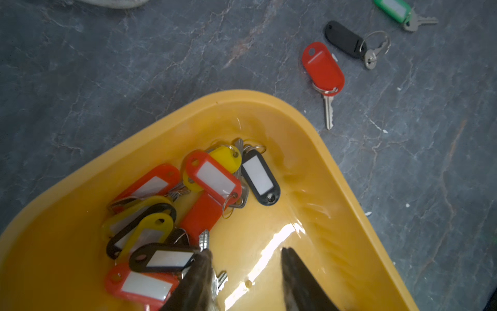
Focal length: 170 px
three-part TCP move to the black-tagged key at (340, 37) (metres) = right 0.095, up 0.110, forward 0.144
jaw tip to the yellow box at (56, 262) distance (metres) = 0.098
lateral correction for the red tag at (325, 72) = right
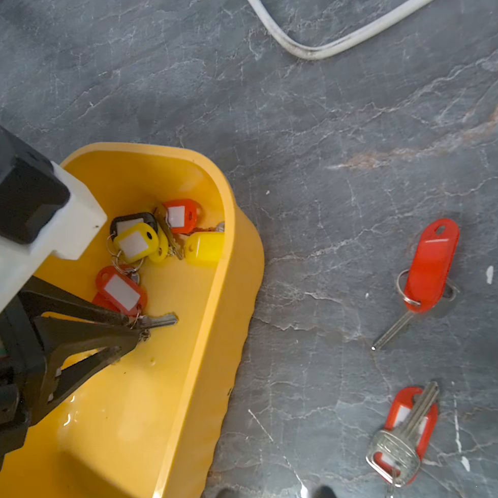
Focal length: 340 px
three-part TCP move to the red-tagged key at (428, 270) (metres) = right 0.078, up 0.022, forward 0.103
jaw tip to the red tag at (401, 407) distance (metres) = 0.110
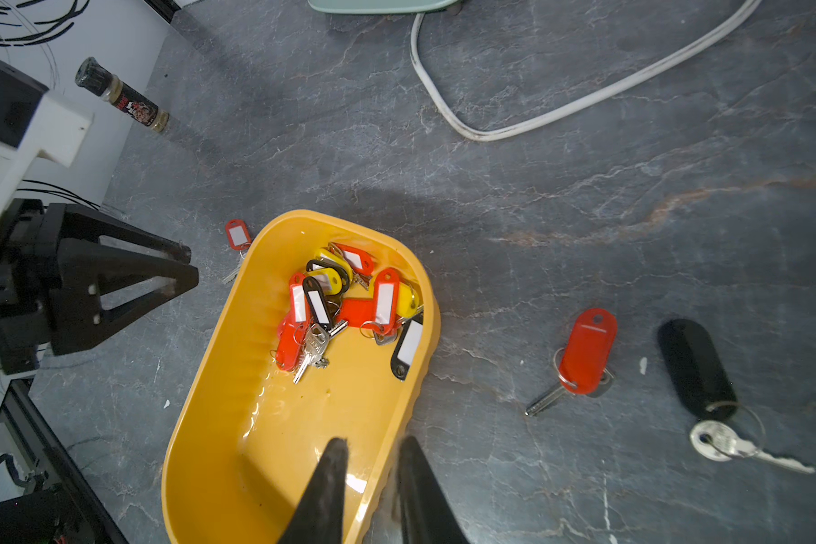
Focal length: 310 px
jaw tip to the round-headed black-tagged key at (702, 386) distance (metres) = 0.181
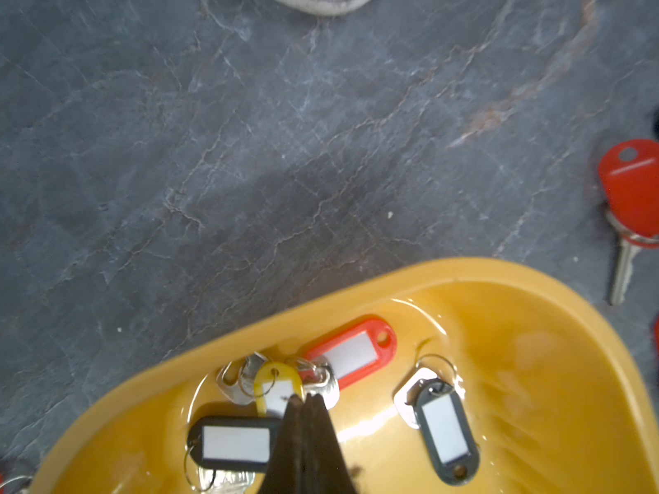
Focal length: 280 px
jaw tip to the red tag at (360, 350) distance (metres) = 0.042
